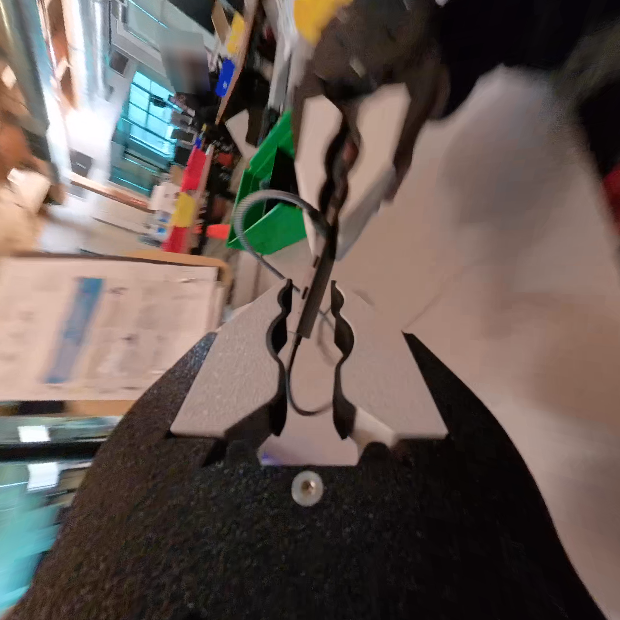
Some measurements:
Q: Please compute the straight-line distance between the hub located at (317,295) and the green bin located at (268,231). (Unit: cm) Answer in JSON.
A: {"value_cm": 38.6}
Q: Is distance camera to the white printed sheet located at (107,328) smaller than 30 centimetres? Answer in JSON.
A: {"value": false}
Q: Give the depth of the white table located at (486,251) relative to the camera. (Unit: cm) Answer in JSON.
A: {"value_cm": 23.6}
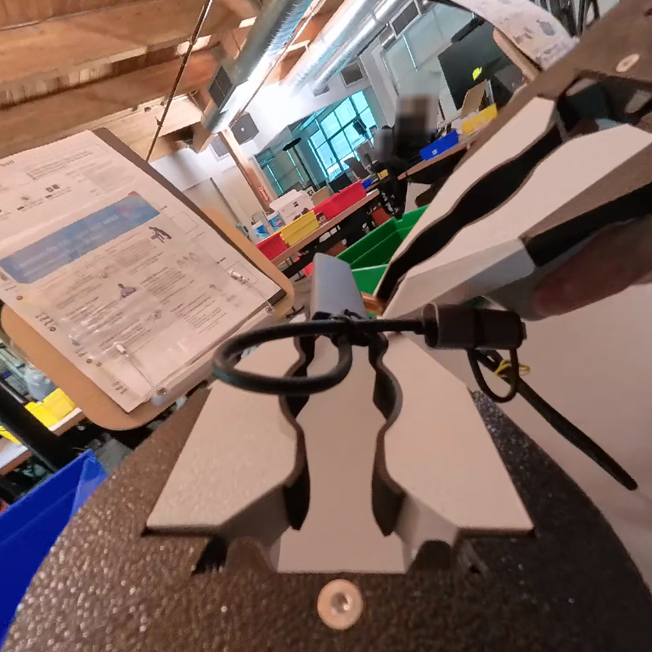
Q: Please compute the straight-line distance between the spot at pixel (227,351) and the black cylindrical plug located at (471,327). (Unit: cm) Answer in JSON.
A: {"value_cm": 8.2}
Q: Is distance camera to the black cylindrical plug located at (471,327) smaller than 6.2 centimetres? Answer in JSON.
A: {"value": false}
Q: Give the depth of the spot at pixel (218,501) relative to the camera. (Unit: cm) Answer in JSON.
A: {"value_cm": 6.6}
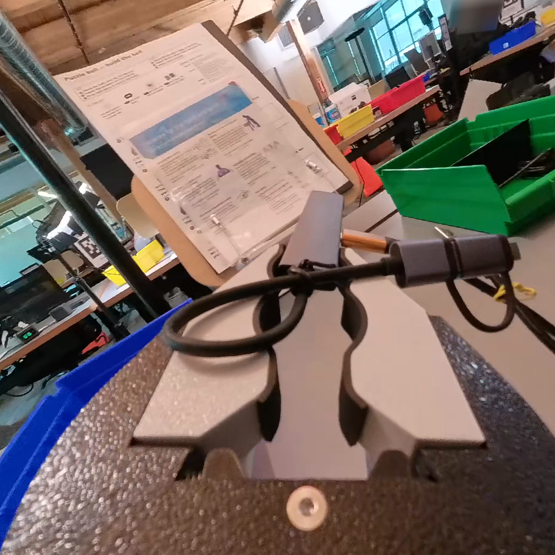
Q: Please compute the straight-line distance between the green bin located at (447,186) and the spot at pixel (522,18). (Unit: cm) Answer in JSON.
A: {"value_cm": 402.3}
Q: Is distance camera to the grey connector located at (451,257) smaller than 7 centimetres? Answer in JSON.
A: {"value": false}
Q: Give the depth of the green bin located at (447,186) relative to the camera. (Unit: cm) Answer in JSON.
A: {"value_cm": 42.6}
